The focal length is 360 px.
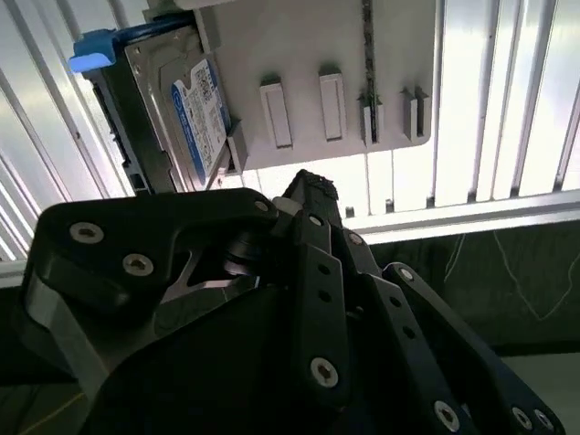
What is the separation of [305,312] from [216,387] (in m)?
0.023

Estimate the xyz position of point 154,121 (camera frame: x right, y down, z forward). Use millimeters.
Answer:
(-60, -43, 161)

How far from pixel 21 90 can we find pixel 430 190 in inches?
14.76

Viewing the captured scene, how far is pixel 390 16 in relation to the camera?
10.30 inches

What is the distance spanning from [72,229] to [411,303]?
3.59 inches

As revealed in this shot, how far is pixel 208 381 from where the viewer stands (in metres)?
0.062

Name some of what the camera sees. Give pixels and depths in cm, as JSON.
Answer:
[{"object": "tray", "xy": [300, 53], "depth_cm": 27.6}, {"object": "disk", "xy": [195, 112], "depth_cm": 21.3}]

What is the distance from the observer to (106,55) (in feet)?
0.447

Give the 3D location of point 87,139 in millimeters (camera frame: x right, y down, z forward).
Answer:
(-184, -71, 325)

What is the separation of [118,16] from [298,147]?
17.1 centimetres

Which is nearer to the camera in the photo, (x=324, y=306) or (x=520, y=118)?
(x=324, y=306)

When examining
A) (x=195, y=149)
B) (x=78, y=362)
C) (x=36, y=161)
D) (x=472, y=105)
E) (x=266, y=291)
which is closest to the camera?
(x=78, y=362)

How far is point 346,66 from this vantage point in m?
0.280

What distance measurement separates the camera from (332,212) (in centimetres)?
14.0

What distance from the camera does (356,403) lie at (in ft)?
0.224

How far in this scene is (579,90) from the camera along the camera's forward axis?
0.962ft

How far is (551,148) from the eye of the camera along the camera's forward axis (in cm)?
32.0

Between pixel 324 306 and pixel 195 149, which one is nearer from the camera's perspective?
pixel 324 306
